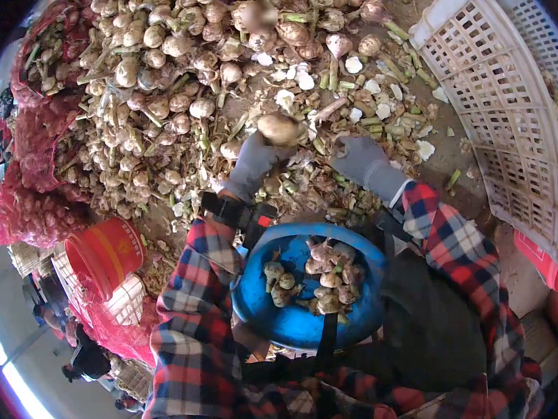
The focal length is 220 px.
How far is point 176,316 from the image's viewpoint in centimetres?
20.5

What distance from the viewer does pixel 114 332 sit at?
55.6 cm

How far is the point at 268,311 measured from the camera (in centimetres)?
52.3

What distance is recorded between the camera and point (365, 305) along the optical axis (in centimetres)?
47.1

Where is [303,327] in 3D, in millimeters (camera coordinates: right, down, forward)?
(65, 327, 526)

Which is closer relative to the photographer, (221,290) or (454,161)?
(221,290)

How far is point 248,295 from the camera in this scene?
0.51 meters

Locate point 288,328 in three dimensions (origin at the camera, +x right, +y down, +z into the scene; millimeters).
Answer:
(22, 319, 515)

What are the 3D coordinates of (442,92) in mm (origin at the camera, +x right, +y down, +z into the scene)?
(353, -258, 314)

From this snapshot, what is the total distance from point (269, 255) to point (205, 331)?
31.6 centimetres

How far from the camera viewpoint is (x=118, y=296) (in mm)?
611

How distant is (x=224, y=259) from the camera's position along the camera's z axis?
25.4 centimetres

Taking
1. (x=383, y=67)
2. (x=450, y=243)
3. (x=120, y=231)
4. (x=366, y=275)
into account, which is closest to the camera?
(x=450, y=243)

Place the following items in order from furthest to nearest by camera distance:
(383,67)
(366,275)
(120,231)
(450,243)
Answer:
(120,231) → (366,275) → (383,67) → (450,243)

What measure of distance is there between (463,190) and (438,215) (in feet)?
0.99

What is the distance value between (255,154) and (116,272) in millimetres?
596

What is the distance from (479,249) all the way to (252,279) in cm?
47.5

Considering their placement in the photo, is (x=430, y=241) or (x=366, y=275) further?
(x=366, y=275)

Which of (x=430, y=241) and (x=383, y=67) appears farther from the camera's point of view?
(x=383, y=67)

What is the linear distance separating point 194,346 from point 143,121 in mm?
475

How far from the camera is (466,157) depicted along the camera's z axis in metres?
0.34

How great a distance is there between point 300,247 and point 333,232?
0.575 feet

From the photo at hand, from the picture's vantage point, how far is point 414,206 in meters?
0.23
